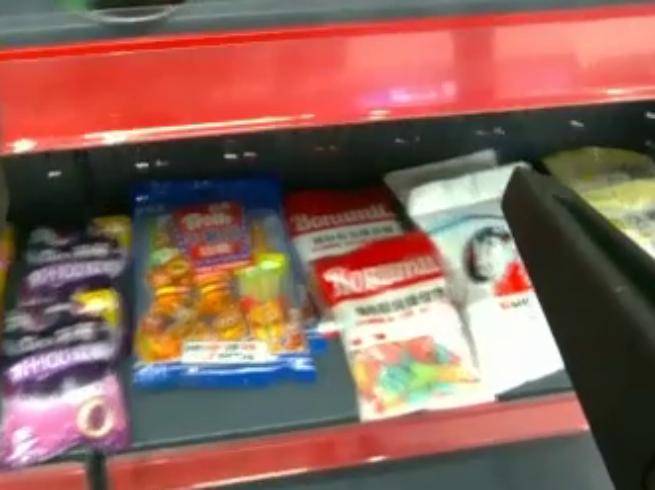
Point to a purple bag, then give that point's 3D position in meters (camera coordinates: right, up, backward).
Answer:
(64, 342), at (-0.238, -0.090, -0.559)

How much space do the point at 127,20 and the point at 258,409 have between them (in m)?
0.41

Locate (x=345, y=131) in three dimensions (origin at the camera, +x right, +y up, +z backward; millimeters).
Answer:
(17, 123, -707)

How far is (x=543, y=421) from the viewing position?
2.098 feet

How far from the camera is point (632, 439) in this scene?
9.8cm

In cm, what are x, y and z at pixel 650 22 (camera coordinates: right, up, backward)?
(12.9, 9.1, -28.4)

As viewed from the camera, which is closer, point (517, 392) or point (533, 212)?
point (533, 212)

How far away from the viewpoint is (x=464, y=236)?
2.213ft

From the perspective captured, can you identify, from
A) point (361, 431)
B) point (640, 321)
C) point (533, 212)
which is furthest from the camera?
point (361, 431)

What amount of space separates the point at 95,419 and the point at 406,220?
368mm

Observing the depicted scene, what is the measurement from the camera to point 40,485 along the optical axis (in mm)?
505

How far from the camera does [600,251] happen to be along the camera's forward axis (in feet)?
0.37

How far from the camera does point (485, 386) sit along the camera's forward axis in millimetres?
625

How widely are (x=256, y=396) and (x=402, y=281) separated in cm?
17.6

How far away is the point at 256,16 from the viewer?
0.791ft

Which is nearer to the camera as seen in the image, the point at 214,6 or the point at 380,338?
the point at 214,6

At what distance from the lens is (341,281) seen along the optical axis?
0.63 metres

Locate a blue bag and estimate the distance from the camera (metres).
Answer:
(212,277), 0.606 metres

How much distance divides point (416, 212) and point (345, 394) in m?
0.21

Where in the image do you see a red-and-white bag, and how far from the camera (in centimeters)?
(390,295), 62.7 centimeters
